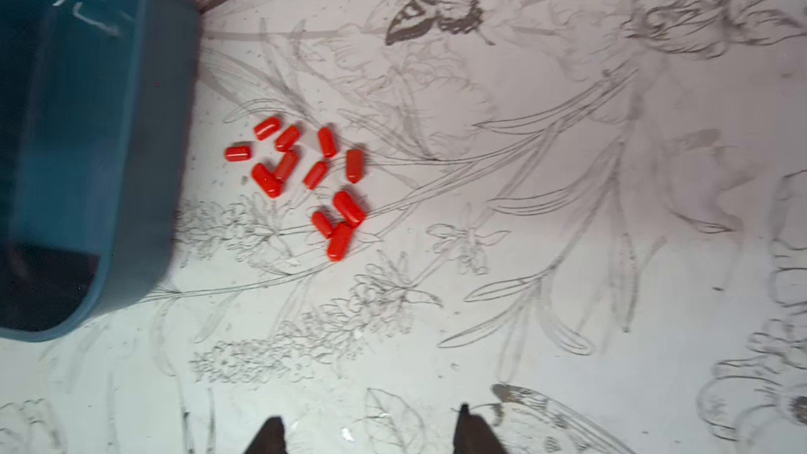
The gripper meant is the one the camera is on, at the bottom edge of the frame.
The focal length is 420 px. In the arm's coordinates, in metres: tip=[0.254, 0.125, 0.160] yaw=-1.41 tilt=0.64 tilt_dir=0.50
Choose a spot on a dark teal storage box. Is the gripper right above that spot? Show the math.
Dark teal storage box: pixel (56, 90)
Going straight down, the gripper lands at: (436, 334)
Error right in the image ≈ -0.290 m
Error up in the image ≈ 0.161 m
Image right, in the arm's axes = (cos(yaw), sin(yaw)) = (cos(-1.41), sin(-1.41)) = (0.160, -0.987)
Image up, in the arm's axes = (-sin(yaw), cos(yaw)) = (0.987, 0.160)
Move = error right * image right + error up * image up = -0.290 * (0.160, -0.987) + 0.161 * (0.987, 0.160) = (0.113, 0.312) m
New position = tip + move = (0.254, 0.125) + (0.113, 0.312) = (0.367, 0.437) m
Distance to move = sqrt(0.113^2 + 0.312^2) = 0.332 m
Lined up (within 0.02 m)? 0.332 >= 0.02, so no
